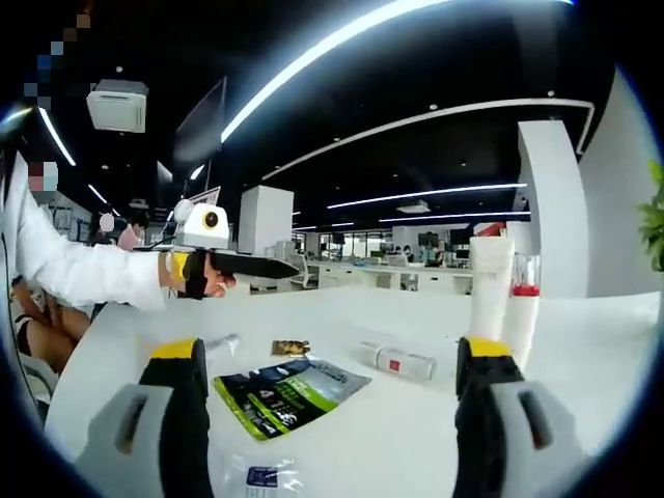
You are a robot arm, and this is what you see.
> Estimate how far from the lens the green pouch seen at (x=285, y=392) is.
Depth: 20.4 centimetres.
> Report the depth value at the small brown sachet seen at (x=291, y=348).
34.3 centimetres.
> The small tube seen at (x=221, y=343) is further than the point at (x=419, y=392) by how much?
That's about 6.4 centimetres.
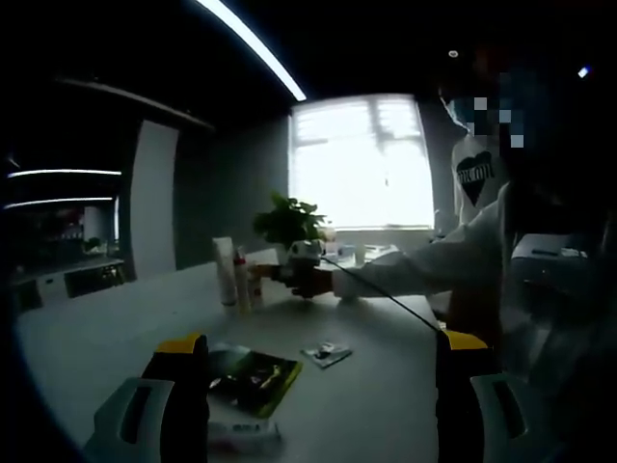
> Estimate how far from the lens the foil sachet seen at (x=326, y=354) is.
Depth: 29.5 centimetres.
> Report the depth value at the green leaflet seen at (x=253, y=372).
24.1 centimetres.
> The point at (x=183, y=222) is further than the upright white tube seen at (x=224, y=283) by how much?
That's about 229.0 centimetres.
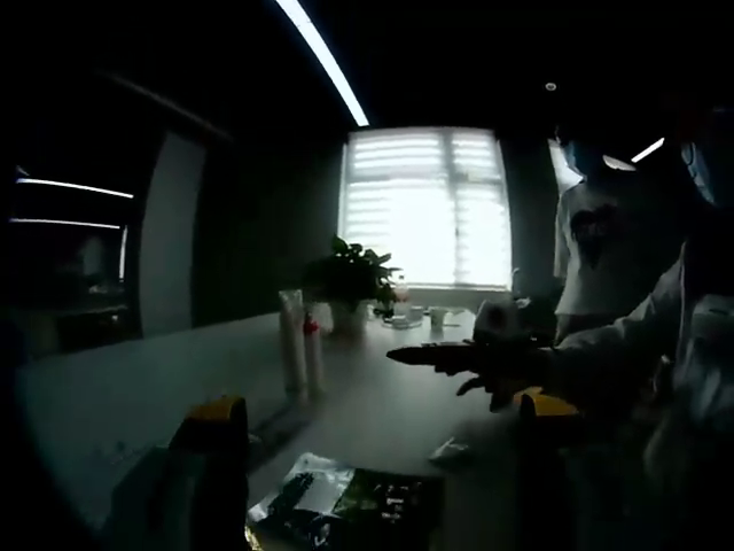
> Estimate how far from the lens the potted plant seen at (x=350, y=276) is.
Depth: 92.6 centimetres.
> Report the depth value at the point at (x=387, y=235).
248.3 centimetres.
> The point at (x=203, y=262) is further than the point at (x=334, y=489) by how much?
That's about 199.3 centimetres.
